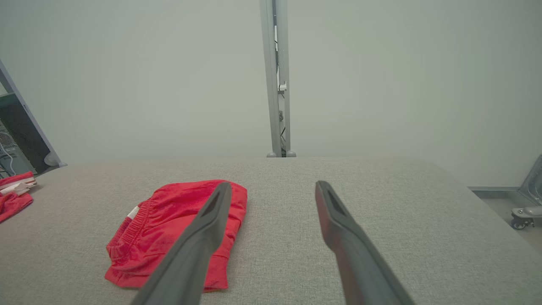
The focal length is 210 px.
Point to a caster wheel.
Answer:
[518, 220]

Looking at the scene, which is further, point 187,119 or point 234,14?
point 187,119

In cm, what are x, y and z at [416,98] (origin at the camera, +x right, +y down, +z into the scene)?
(47.6, -23.4, 67.2)

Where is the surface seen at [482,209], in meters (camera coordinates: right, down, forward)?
(0.350, 0.066, 0.332)

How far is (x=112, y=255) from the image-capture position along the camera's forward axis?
0.235m

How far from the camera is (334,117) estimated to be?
0.739m

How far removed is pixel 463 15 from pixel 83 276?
39.49 inches

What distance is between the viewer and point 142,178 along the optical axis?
0.463 metres

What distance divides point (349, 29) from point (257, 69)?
0.963ft

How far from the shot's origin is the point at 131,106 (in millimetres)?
765

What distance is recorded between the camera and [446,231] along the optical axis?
0.291 metres

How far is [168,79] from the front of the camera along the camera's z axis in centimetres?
70.9

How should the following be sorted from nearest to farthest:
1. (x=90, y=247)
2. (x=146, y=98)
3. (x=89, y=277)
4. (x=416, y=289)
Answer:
1. (x=416, y=289)
2. (x=89, y=277)
3. (x=90, y=247)
4. (x=146, y=98)

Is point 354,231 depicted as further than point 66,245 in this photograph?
No

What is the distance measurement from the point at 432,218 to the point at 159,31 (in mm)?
841

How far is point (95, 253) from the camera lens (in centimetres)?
29.0

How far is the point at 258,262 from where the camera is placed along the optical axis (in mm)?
263

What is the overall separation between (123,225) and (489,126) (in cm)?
105.8
